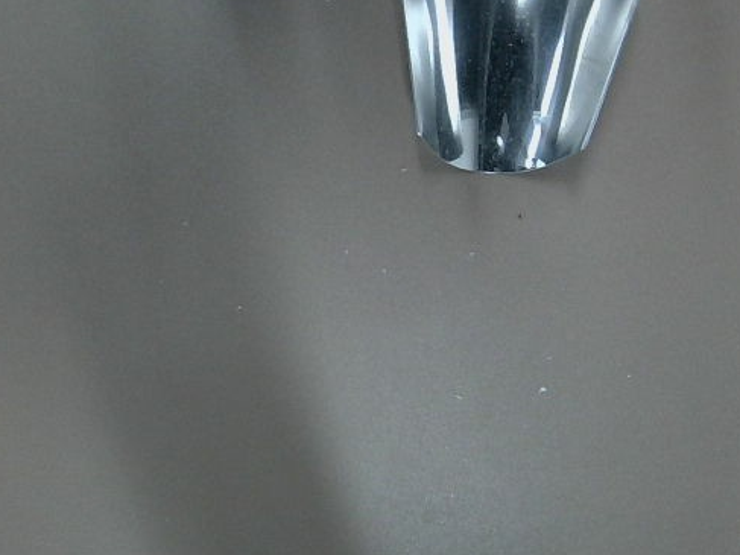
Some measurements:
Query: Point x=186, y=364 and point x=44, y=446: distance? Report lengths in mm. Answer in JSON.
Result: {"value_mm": 77}
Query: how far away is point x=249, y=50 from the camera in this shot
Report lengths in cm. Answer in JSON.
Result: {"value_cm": 30.1}
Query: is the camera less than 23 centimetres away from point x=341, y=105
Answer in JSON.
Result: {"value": false}
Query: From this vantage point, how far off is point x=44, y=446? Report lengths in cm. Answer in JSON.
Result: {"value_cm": 32.5}
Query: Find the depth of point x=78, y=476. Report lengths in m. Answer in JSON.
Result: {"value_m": 0.327}
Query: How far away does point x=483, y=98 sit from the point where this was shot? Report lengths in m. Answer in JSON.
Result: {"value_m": 0.284}
